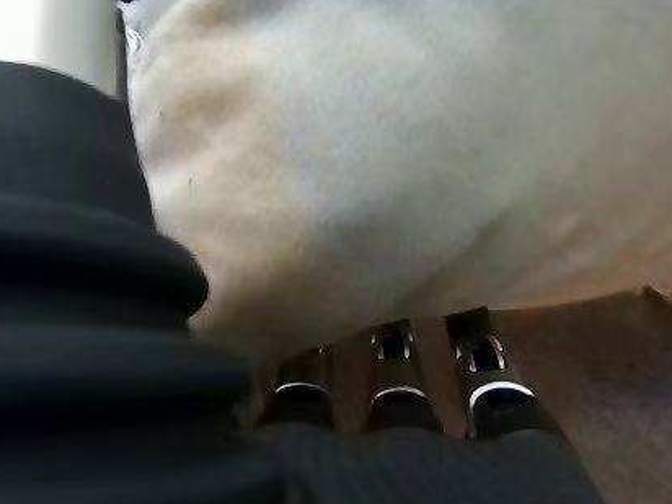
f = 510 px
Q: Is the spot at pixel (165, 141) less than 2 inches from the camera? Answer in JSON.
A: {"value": false}
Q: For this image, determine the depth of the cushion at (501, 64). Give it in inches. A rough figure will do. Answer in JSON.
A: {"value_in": 4}
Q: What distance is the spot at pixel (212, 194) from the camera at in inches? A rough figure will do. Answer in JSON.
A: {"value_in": 4}
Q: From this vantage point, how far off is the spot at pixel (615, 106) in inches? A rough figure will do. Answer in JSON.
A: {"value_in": 4}
